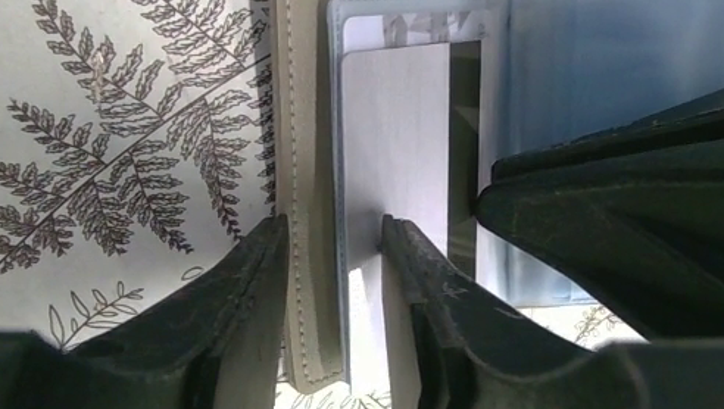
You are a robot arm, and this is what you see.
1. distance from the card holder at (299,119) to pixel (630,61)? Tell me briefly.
3.8in or so.
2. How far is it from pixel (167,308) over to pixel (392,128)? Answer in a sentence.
It comes to 3.3in.
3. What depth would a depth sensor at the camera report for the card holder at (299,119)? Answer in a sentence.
The depth is 5.8in.
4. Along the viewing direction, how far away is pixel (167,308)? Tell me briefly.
3.5in.
